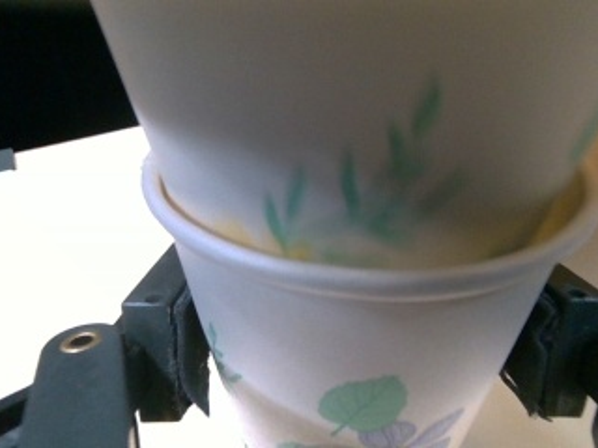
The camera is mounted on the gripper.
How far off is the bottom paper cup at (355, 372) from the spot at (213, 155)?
1.4 in
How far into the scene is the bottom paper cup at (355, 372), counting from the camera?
2.3 in
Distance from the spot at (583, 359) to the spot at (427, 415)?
1.2 in
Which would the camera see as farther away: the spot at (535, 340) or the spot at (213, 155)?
the spot at (535, 340)
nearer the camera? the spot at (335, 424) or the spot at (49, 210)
the spot at (335, 424)
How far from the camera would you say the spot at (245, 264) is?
2.0 in
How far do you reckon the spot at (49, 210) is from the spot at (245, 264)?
12.3 in
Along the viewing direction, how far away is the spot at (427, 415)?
2.6 in
